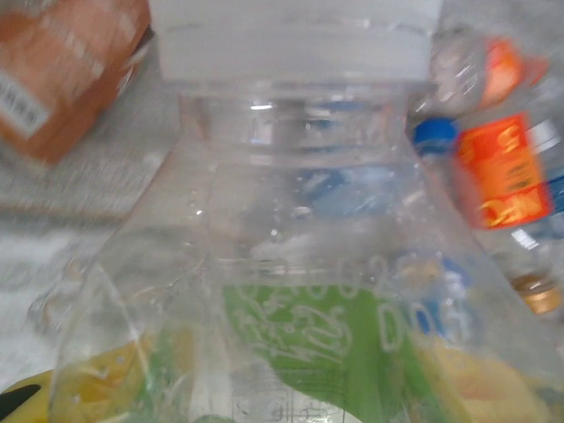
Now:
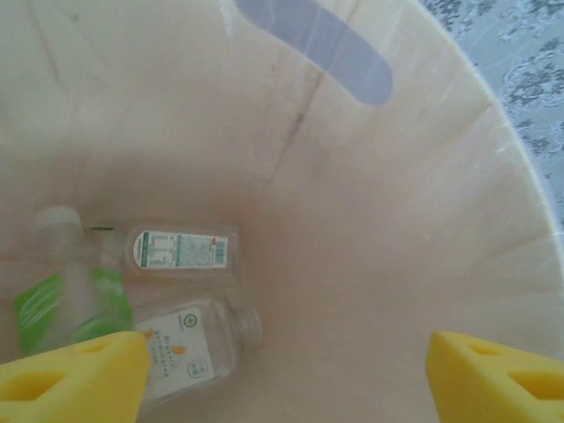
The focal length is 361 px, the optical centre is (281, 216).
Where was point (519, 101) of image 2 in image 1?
out of view
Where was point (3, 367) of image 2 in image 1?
on the gripper
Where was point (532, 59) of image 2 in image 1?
out of view
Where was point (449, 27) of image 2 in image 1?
out of view
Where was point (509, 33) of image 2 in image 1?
out of view
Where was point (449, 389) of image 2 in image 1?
on the gripper
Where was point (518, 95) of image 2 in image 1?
out of view
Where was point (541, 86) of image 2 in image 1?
out of view
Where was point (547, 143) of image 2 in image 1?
out of view
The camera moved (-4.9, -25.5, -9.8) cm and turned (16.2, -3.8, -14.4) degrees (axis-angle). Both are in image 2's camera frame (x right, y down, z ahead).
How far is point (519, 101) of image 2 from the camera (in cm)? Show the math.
Match in image 1: out of view, so can't triangulate
Estimated depth ≈ 31.7 cm
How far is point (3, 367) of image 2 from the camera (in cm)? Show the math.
Match in image 1: it moves with the camera, so can't triangulate
Estimated depth ≈ 7.0 cm
